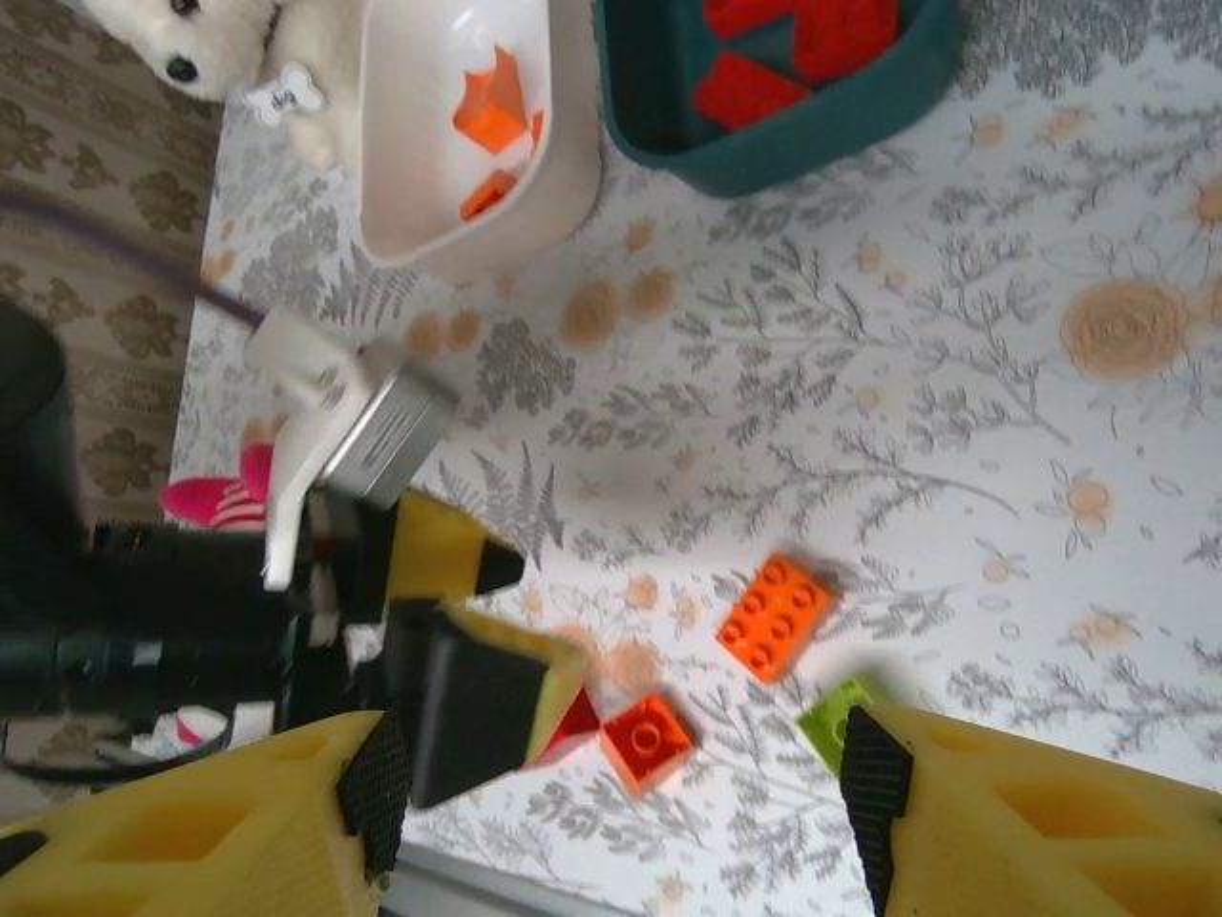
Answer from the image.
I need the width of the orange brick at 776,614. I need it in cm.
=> Around 3.4 centimeters, I'd say.
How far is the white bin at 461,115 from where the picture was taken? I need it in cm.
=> About 48.7 centimeters.
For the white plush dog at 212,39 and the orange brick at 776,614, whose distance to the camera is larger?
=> The white plush dog is further away.
